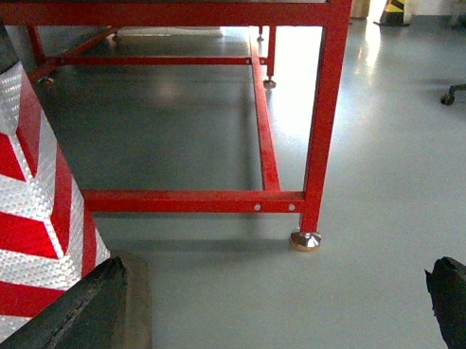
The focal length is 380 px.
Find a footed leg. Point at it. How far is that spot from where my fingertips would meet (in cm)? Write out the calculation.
Where the fingertips would meet: pixel (272, 268), depth ≈ 10.1 cm
Footed leg: pixel (306, 240), depth ≈ 95.2 cm
Forward = object depth - fingertip depth = 95.2 - 10.1 = 85.1 cm
Right of the fingertips ≈ 16.1 cm
Down from the fingertips ≈ 12.3 cm
Total distance = sqrt(forward^2 + right^2 + down^2) = sqrt(85.1^2 + 16.1^2 + 12.3^2) = 87.5 cm
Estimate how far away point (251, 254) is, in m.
0.945
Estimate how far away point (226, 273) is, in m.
0.891
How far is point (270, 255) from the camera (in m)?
0.945
